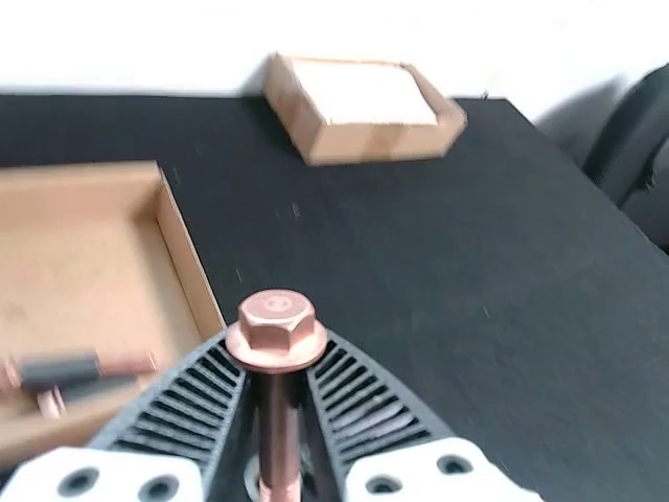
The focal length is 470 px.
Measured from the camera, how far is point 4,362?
0.27m

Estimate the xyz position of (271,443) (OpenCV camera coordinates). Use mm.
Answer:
(-16, 48, 116)

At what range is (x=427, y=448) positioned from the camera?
0.08m

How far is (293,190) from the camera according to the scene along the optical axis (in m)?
0.47

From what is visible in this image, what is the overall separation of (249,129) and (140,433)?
0.47 meters

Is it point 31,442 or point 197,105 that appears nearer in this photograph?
point 31,442

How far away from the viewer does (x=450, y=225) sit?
1.667 feet

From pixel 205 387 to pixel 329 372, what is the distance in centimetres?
2.6

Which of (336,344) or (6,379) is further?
(6,379)

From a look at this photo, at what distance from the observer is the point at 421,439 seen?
0.08 meters

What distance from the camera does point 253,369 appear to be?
104 mm

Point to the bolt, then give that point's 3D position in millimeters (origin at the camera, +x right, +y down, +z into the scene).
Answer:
(274, 336), at (-13, 19, 105)

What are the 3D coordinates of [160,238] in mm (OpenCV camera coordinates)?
(-137, -8, 373)

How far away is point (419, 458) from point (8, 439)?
253mm

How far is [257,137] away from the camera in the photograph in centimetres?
51.9

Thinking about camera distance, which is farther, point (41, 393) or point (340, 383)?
point (41, 393)

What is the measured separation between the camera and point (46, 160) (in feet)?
1.32
